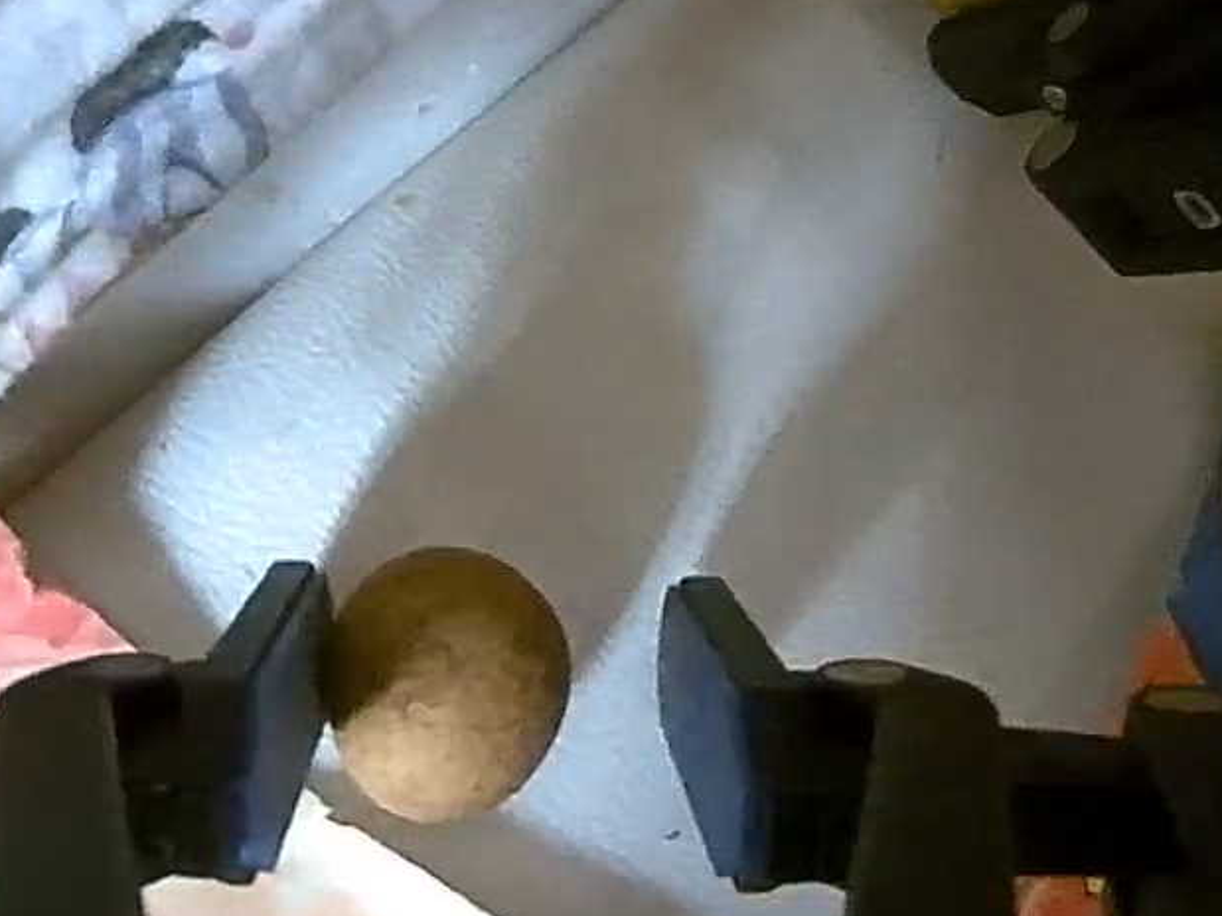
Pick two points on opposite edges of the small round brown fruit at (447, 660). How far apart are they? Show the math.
Real size ≈ 2.9 cm
Edge pixels: (447, 547), (447, 822)
Apparent size = 822 - 547 = 275 px
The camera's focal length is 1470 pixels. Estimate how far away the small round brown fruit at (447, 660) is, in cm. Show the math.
Distance = focal length · real size / apparent size = 1470 · 2.9 / 275 = 15.5 cm
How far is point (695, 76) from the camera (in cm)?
22.1
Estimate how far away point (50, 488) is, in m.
0.17
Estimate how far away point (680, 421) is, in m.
0.18
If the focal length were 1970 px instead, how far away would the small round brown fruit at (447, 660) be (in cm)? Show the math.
Distance = focal length · real size / apparent size = 1970 · 2.9 / 275 = 20.8 cm
